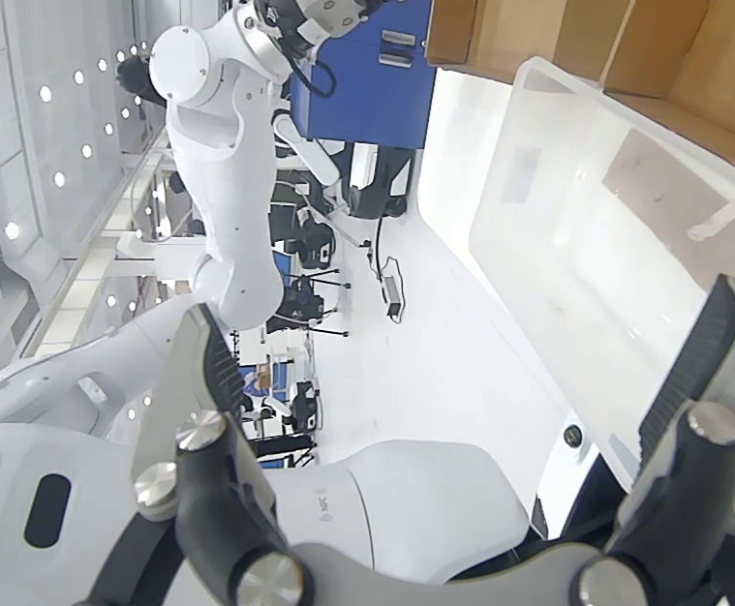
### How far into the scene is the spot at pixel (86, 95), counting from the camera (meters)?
about 6.197 meters

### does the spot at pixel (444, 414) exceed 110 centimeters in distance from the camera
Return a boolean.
true

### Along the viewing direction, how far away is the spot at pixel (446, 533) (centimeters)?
about 48.5 centimeters

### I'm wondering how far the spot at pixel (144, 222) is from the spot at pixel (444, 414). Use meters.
about 5.456 meters

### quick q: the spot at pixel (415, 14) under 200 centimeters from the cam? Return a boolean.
true

